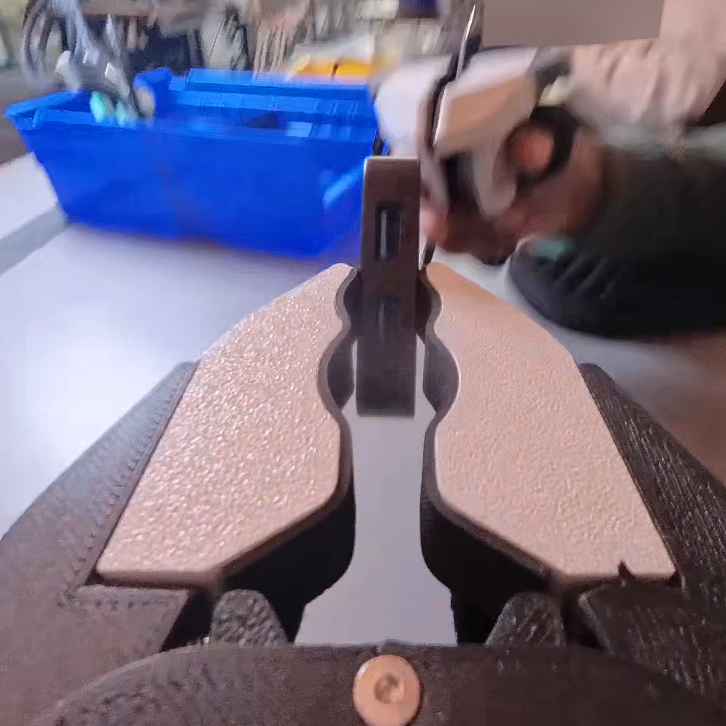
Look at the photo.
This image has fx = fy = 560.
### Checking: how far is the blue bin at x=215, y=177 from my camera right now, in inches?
17.2 inches

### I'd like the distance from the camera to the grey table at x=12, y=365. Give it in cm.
35.3 centimetres

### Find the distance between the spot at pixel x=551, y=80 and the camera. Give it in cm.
20.8 centimetres

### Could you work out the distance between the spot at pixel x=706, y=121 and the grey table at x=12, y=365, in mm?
1089 millimetres

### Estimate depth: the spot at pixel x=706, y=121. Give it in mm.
923 millimetres

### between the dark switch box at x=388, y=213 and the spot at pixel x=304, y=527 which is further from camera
The dark switch box at x=388, y=213

